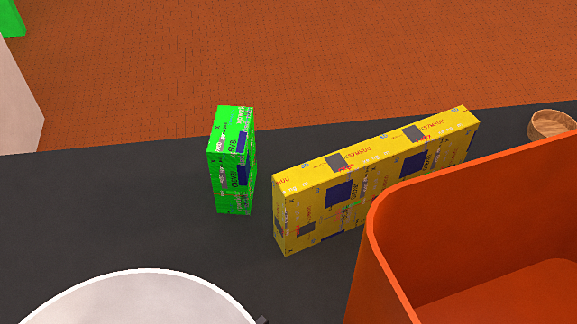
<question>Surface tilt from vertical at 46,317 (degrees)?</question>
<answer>1</answer>
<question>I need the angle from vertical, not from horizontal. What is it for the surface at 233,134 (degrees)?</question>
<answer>90</answer>
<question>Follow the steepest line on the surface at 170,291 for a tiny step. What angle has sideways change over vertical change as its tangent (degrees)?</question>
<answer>3</answer>
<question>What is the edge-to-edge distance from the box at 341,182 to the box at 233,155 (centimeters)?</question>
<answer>3.5</answer>
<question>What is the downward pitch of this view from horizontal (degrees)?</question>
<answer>49</answer>
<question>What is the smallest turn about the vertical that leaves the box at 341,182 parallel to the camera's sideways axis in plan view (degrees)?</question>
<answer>26</answer>
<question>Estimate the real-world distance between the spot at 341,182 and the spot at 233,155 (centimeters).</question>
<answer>9.7</answer>
